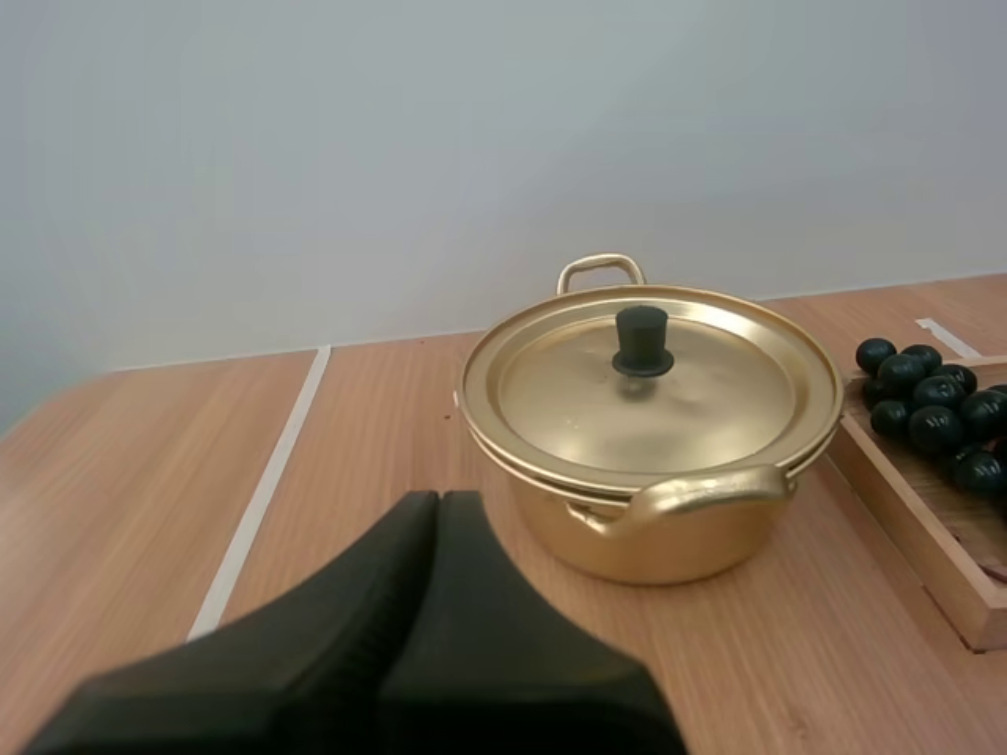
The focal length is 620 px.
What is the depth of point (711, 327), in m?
0.324
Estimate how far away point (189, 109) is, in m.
0.405
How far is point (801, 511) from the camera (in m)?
0.299
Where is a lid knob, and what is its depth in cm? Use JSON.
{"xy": [644, 340], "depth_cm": 26.9}
